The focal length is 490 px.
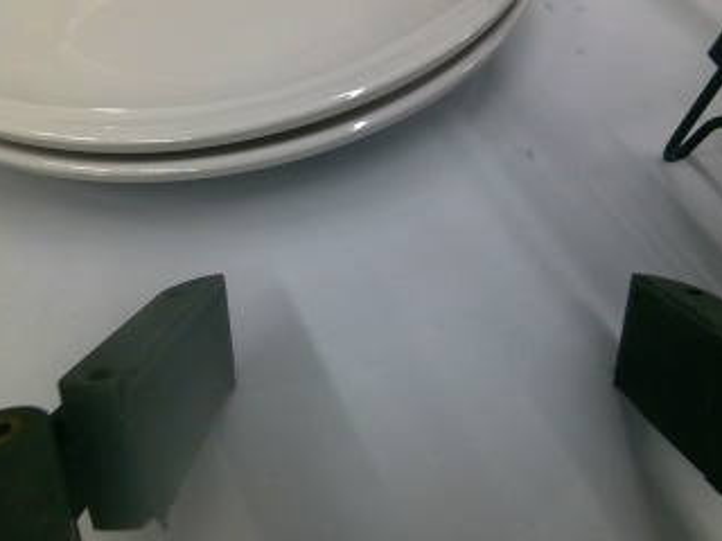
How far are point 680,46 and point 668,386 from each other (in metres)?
0.12

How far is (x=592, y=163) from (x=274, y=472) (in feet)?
0.34

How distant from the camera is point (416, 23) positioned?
0.441ft

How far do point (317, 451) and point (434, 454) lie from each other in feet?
0.07

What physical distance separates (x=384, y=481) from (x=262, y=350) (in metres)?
0.04

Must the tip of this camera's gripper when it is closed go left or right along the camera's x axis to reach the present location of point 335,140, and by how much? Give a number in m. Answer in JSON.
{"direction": "left", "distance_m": 0.019}

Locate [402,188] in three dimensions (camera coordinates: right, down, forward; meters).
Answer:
(0.011, -0.021, 0.123)

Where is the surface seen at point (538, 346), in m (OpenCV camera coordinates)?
(0.037, 0.016, 0.102)

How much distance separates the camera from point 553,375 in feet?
0.32

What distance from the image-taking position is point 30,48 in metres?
0.14

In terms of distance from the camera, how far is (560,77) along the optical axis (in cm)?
13.9

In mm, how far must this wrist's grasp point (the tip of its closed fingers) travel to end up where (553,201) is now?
42

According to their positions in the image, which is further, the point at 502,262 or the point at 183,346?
the point at 502,262

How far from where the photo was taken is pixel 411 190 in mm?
123

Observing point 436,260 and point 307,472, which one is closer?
point 307,472

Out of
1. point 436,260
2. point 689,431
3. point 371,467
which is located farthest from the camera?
point 436,260

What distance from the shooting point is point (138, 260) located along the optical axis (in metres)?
0.12

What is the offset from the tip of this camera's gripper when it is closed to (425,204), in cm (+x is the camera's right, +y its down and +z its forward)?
(0.3, -2.3, 0.9)

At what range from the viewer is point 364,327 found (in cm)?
10.6

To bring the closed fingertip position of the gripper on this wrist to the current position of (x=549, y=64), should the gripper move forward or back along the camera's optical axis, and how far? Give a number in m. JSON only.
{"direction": "forward", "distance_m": 0.030}

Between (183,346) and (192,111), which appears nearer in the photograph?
(183,346)

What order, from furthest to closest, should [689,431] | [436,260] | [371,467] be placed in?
[436,260]
[371,467]
[689,431]

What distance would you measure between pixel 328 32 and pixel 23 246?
9.7 cm

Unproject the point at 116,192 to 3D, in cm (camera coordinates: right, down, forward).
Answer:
(-6.2, -2.0, 12.7)

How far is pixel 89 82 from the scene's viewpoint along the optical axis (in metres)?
0.14

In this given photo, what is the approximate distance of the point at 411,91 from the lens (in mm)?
110

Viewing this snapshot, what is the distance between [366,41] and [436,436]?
4.15 inches
